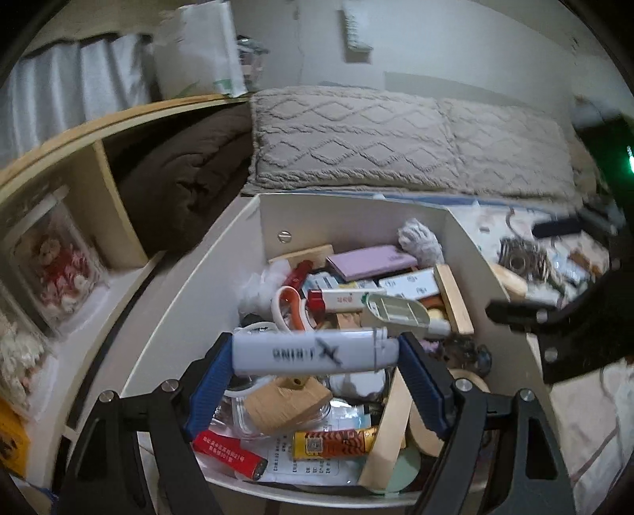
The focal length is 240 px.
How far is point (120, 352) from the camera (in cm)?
25.7
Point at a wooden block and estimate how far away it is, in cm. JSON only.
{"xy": [452, 299], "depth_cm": 21.9}
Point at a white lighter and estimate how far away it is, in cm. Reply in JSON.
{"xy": [331, 351], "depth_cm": 10.3}
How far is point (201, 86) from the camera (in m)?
0.51
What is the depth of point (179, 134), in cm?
44.0
